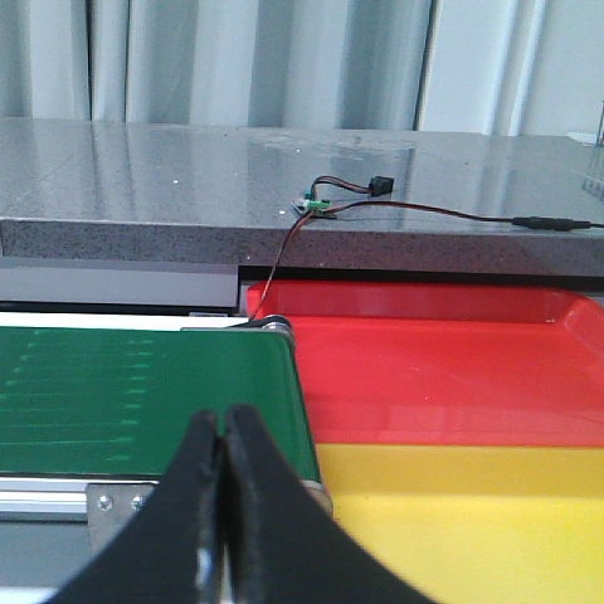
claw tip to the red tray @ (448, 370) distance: 17.5 inches
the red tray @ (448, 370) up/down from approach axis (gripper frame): Down: 6.9 inches
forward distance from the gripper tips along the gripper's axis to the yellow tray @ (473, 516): 7.7 inches
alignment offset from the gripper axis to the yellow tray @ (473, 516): Right: 5.7 inches, then down: 7.1 inches
